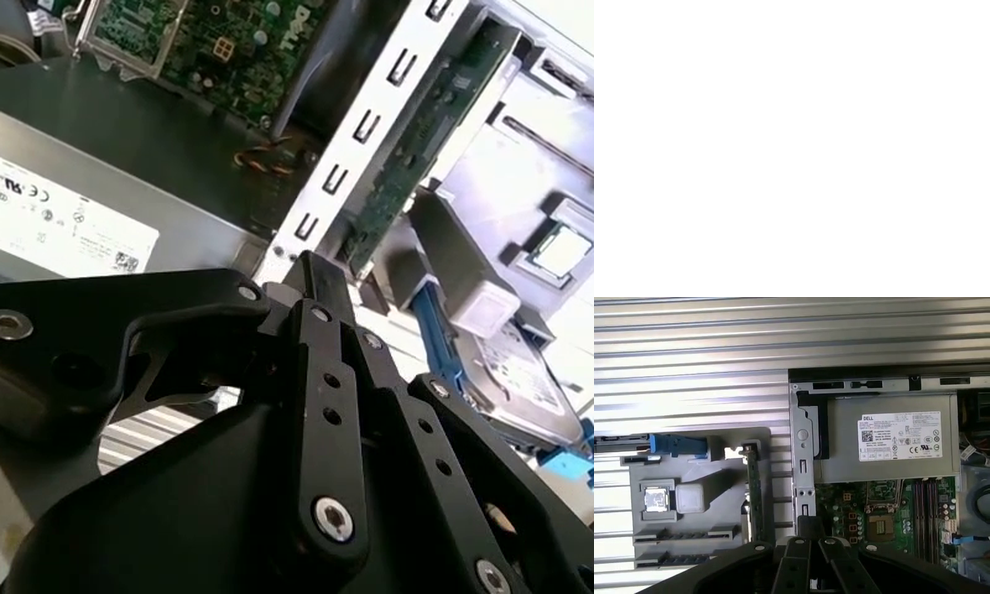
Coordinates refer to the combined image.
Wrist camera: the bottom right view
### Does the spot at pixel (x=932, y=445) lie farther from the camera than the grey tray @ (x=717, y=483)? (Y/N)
N

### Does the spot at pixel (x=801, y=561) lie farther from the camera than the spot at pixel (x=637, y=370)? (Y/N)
N

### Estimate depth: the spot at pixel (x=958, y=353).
about 0.373 meters

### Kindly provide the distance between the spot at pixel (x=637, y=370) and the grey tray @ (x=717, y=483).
about 0.232 meters

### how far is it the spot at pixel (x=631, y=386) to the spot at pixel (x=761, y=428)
about 0.215 meters

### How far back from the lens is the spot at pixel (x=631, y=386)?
about 0.376 meters

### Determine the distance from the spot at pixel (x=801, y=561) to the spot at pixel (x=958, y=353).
about 0.422 meters

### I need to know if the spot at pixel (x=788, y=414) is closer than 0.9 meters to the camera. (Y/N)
Y

